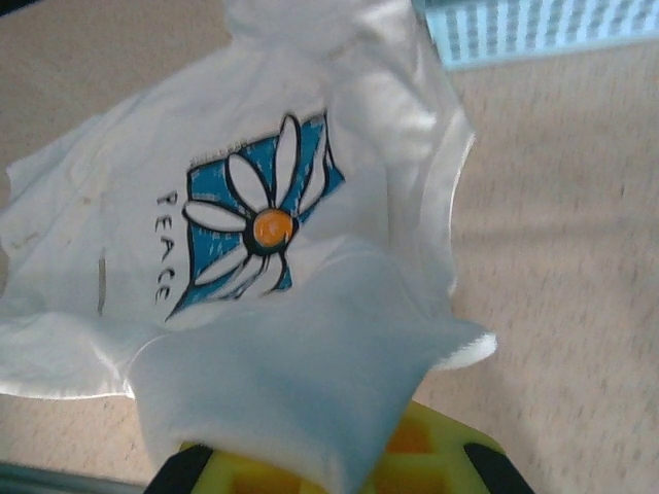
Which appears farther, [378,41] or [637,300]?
[378,41]

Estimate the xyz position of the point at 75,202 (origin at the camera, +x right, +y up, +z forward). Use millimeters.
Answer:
(-334, 64, 523)

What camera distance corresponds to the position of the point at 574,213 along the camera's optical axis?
311 millimetres

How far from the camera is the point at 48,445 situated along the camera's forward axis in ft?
1.467

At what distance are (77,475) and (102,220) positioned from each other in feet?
0.941

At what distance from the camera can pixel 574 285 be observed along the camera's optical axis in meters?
0.300

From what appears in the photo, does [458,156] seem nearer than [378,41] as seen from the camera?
Yes

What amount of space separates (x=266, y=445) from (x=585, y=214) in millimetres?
321

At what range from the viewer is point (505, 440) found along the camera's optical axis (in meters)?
0.294

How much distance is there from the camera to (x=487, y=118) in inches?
13.87

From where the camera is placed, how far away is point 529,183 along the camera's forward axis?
12.90 inches

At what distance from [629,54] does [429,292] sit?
251mm

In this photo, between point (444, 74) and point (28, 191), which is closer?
point (444, 74)

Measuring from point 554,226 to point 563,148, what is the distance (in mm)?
66

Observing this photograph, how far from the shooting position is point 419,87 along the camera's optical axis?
0.382 metres

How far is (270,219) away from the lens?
0.409 m

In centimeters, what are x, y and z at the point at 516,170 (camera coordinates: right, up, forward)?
(15.4, 6.7, 33.4)

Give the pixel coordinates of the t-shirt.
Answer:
(299, 372)

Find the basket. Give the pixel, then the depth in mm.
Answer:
(534, 31), 317 mm
